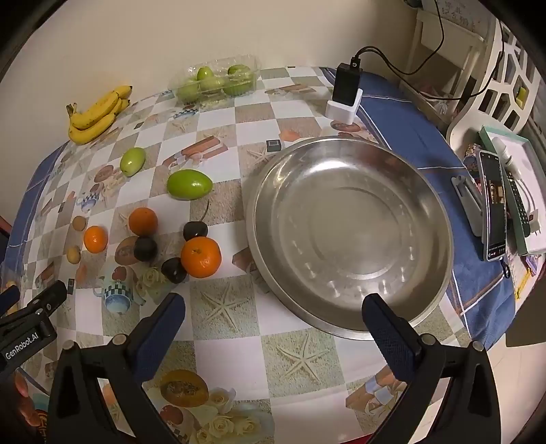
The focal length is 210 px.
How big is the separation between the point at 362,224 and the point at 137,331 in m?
0.229

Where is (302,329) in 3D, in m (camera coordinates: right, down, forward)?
(0.029, 0.088, 0.179)

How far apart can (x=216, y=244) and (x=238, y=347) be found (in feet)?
0.329

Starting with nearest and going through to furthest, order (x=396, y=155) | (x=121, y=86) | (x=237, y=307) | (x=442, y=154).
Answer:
1. (x=237, y=307)
2. (x=396, y=155)
3. (x=442, y=154)
4. (x=121, y=86)

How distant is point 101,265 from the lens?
0.212 metres

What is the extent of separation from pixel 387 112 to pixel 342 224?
301mm

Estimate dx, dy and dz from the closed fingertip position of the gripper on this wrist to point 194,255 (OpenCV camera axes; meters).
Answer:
(-0.071, -0.018, 0.050)

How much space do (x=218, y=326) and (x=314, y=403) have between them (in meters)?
0.117

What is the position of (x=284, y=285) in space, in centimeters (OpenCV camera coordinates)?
(1.1, 4.3, 17.5)

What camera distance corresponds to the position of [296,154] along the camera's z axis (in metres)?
0.234

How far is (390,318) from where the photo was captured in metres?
0.073

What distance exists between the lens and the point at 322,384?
148 millimetres

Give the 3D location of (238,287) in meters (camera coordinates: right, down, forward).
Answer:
(-0.033, 0.052, 0.200)

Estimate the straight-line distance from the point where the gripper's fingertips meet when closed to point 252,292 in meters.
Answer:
0.074

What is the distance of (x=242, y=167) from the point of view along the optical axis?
26.4cm

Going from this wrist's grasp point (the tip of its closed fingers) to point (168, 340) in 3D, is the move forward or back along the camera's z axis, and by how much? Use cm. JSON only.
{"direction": "back", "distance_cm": 4.9}

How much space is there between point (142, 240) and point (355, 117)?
1.259 ft

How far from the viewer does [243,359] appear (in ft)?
0.551

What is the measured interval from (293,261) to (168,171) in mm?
220

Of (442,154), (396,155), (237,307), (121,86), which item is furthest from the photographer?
(121,86)

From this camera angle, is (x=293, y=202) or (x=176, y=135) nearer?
(x=293, y=202)

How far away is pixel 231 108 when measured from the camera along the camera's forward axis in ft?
1.080

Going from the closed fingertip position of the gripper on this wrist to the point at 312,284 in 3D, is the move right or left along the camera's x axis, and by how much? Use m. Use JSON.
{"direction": "right", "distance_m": 0.038}

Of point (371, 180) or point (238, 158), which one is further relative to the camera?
point (238, 158)

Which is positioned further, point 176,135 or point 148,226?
point 176,135

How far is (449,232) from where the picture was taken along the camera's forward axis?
0.176 metres

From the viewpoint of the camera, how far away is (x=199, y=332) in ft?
0.592
